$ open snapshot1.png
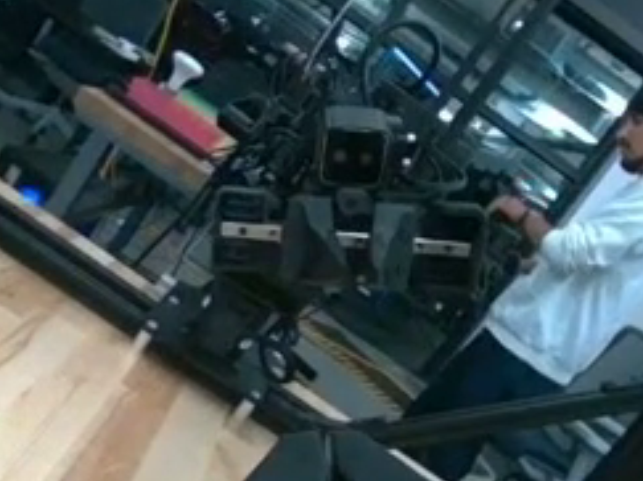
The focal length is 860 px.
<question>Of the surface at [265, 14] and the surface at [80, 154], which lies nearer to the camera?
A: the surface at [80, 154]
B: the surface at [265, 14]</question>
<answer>A</answer>
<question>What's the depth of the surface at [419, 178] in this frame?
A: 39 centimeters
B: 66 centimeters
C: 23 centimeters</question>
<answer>B</answer>
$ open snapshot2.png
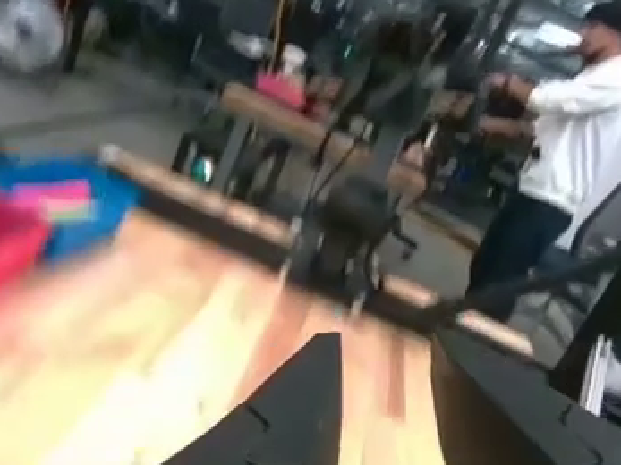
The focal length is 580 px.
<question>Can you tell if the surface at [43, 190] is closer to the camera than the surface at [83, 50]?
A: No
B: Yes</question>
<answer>B</answer>
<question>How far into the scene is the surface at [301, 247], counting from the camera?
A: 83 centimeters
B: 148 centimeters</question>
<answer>A</answer>
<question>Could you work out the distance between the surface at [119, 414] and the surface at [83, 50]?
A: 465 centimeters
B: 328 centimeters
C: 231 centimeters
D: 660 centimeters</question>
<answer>A</answer>
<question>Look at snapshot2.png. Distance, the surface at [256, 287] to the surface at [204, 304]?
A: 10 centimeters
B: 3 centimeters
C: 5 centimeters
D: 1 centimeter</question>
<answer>A</answer>
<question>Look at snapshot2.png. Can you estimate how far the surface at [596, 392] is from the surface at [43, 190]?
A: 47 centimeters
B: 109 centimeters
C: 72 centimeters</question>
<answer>C</answer>
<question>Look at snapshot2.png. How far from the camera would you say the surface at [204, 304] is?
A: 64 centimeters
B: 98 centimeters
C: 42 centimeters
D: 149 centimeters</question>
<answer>A</answer>
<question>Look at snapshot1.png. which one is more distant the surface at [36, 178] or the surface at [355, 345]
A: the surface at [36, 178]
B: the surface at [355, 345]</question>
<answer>B</answer>
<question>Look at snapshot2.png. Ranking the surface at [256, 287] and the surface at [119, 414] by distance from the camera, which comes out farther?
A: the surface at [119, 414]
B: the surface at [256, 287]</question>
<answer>B</answer>
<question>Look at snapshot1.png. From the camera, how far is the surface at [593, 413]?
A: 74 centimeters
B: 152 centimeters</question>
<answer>A</answer>
